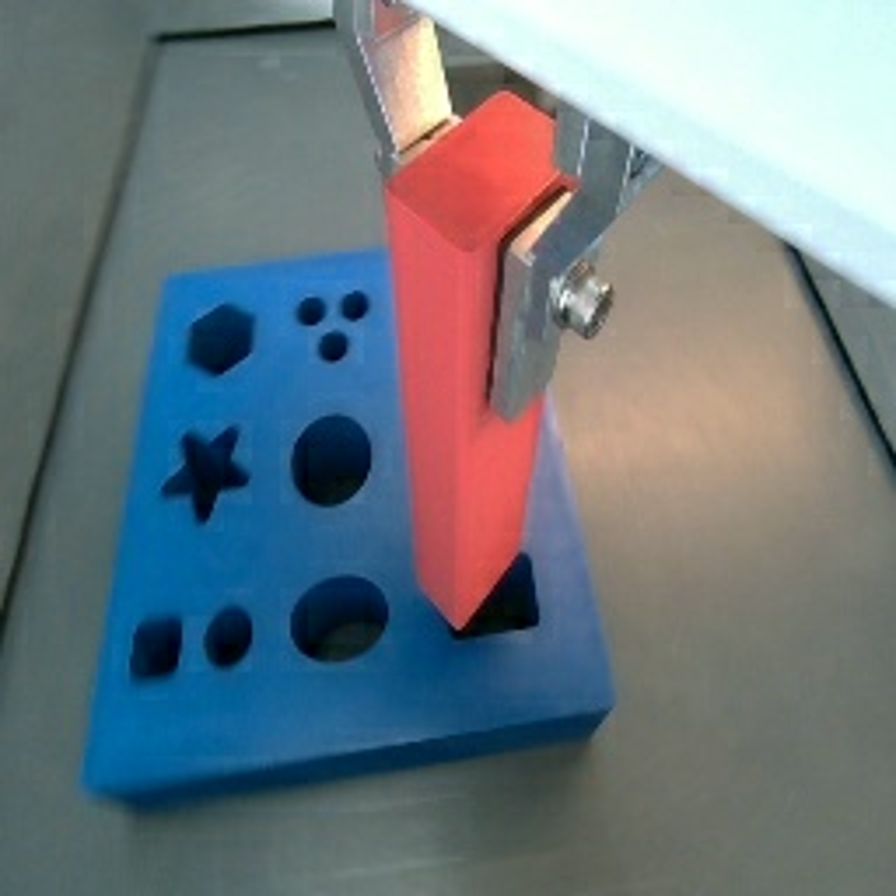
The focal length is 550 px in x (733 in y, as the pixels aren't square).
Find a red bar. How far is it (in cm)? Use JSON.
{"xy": [453, 211], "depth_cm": 12.0}
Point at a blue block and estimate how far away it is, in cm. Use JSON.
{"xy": [267, 537], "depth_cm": 27.1}
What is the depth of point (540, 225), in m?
0.117
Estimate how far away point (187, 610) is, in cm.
25.5
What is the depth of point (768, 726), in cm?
27.8
